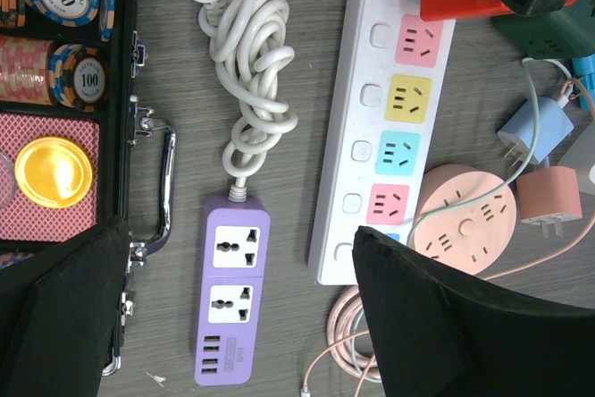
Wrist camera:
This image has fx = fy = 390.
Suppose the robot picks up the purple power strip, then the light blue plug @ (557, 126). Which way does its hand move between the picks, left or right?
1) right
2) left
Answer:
1
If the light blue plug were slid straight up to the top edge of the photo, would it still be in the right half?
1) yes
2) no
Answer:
1
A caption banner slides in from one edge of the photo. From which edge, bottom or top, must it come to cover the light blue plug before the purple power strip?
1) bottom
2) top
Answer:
2
